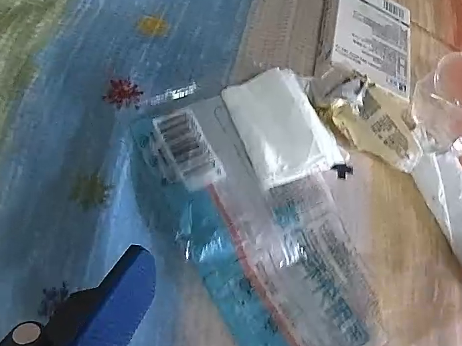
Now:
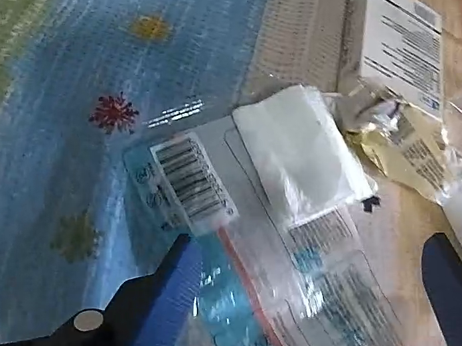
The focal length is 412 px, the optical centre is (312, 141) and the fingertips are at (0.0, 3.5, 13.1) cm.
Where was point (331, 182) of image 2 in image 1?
[304, 149]
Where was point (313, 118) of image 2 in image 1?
[288, 95]
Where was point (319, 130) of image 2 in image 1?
[293, 106]
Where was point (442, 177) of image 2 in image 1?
[407, 148]
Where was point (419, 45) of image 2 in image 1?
[387, 35]
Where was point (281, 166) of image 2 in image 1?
[262, 135]
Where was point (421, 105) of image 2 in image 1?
[388, 86]
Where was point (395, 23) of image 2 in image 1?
[365, 17]
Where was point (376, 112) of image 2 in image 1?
[344, 89]
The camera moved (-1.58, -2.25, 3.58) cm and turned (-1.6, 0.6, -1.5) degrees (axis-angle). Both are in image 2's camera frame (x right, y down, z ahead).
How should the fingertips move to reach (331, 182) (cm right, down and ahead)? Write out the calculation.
Match in image 1: (304, 149)
Lens distortion: small
With the camera's turn undone = (304, 149) rotated by (1.6, -0.6, 1.5) degrees = (300, 137)
Shift in y = 137 − 182 = -45 px
Pixels from centre = 137 − 141 = -4 px
Depth = (focal length × move down − pixels from centre × move ahead) ÷ shift = (412 × (-2.25) − (-4) × 3.58) ÷ (-45) = (-927 − (-14.32)) ÷ (-45) = -912.68 ÷ (-45) = 20.3 cm
Right of the camera = (x − centre x) × depth ÷ focal length = (331 − 312) × 20.3 ÷ 412 = 0.9 cm
Down from the camera = (y − centre y) × depth ÷ focal length = (182 − 141) × 20.3 ÷ 412 = 2.0 cm
Offset = (right, down, depth) − fingertips = (0.9, 2.0, 20.3) − (0.0, 3.5, 13.1) = (0.9, -1.5, 7.2) cm
Between the fingers? no
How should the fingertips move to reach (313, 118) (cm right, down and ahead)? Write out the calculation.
Match in image 1: (288, 95)
Lens distortion: small
With the camera's turn undone = (288, 95) rotated by (1.6, -0.6, 1.5) degrees = (285, 83)
Shift in y = 83 − 118 = -35 px
Pixels from centre = 83 − 141 = -58 px
Depth = (focal length × move down − pixels from centre × move ahead) ÷ shift = (412 × (-2.25) − (-58) × 3.58) ÷ (-35) = (-927 − (-207.64)) ÷ (-35) = -719.36 ÷ (-35) = 20.6 cm
Right of the camera = (x − centre x) × depth ÷ focal length = (313 − 312) × 20.6 ÷ 412 = 0.1 cm
Down from the camera = (y − centre y) × depth ÷ focal length = (118 − 141) × 20.6 ÷ 412 = -1.2 cm
Offset = (right, down, depth) − fingertips = (0.1, -1.2, 20.6) − (0.0, 3.5, 13.1) = (0.1, -4.7, 7.5) cm
Between the fingers? no
